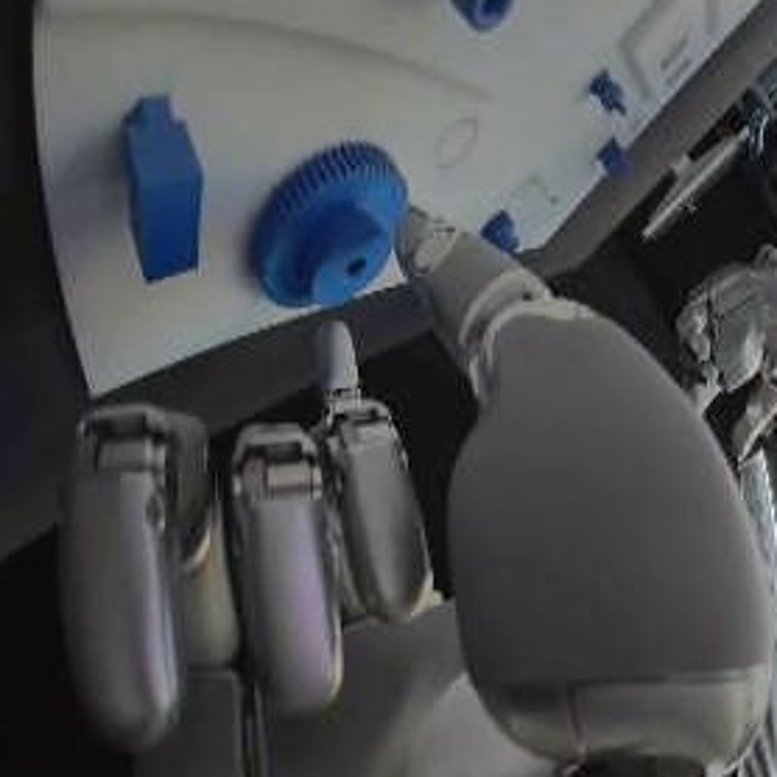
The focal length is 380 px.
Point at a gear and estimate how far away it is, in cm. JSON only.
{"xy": [331, 222], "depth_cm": 11.0}
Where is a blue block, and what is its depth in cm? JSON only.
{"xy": [163, 183], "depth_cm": 4.9}
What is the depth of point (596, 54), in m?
0.150
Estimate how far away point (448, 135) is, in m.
0.139
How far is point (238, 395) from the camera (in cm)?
20.4
